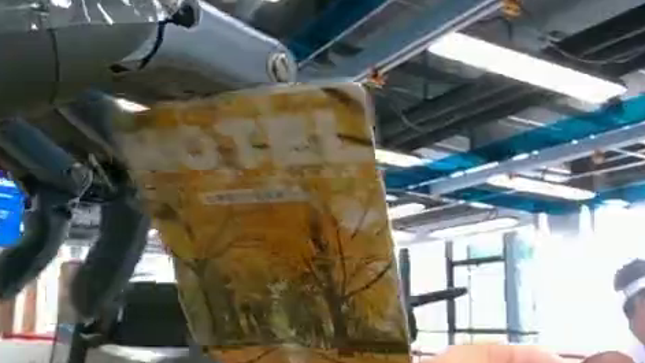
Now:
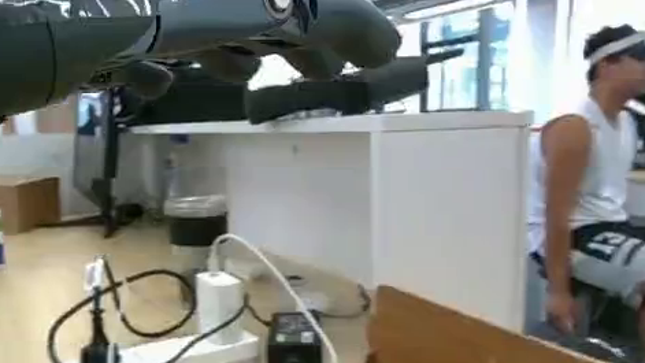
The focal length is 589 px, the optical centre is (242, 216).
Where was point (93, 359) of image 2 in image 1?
out of view
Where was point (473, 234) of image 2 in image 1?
out of view
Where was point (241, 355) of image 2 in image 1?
out of view
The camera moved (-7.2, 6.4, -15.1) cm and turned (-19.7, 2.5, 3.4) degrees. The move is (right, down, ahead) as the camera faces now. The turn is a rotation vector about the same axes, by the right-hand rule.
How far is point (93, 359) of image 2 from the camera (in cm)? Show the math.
Same point in image 1: out of view, so can't triangulate
Depth ≈ 54.4 cm
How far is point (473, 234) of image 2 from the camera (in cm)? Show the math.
Same point in image 1: out of view, so can't triangulate
Depth ≈ 61.7 cm
